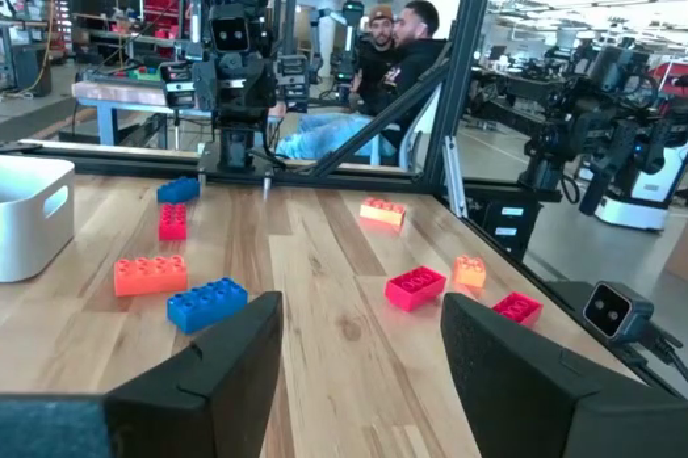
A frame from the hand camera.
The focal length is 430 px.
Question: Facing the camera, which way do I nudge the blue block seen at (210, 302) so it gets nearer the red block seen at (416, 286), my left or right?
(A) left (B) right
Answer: A

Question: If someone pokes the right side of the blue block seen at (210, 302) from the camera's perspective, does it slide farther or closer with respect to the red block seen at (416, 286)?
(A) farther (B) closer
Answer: A

